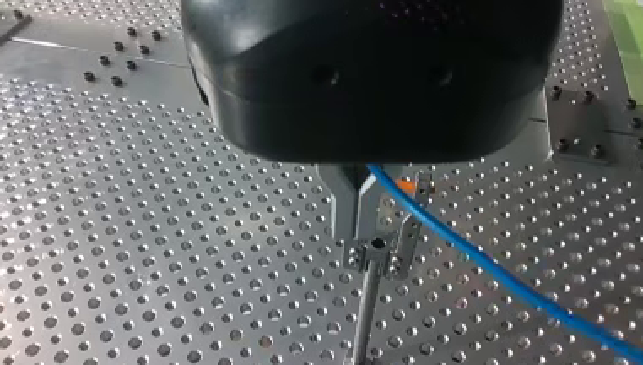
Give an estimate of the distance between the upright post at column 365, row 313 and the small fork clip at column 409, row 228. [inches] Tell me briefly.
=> Around 2.9 in, point to point.
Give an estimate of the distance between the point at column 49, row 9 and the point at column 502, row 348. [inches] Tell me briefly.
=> Around 24.2 in, point to point.
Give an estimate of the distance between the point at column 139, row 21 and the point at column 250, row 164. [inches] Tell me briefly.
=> Around 11.1 in, point to point.
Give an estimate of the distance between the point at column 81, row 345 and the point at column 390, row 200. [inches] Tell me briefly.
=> Around 9.6 in, point to point.
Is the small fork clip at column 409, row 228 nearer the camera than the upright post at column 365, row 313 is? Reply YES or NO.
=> YES
